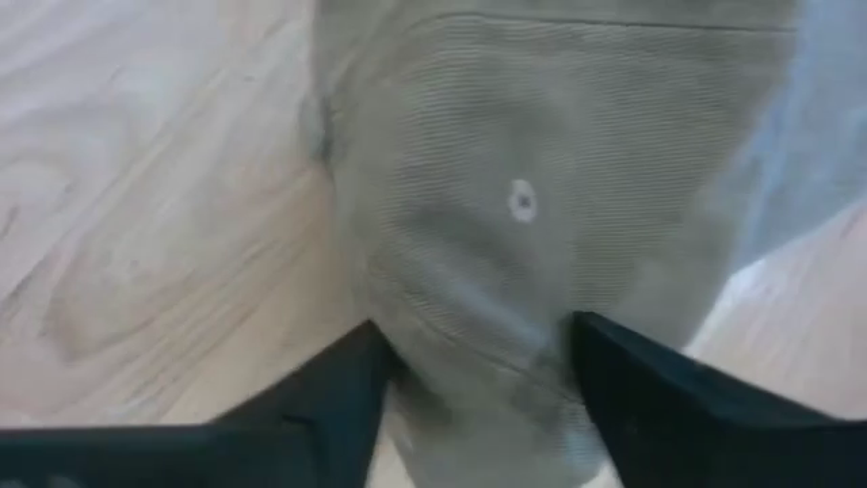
Q1. In the end effector frame, what up/down move lines me up with the eyelet @ (522,201) (cm)? Answer in a sentence.
A1. In the eye-in-hand camera, the up/down gap between the gripper's aim and the eyelet @ (522,201) is 3.0 cm up.

Q2. How far should the hand move laterally to line up with the eyelet @ (522,201) (cm)? Answer in a sentence.
A2. The arm's lateral step to align the jaws with the eyelet @ (522,201) is 1.1 cm to the right.

Q3. How far must the end effector move forward until its tips are level with the eyelet @ (522,201) (cm)? Answer in a sentence.
A3. Measured along the approach axis, the fingertips are short of the eyelet @ (522,201) by 0.8 cm.

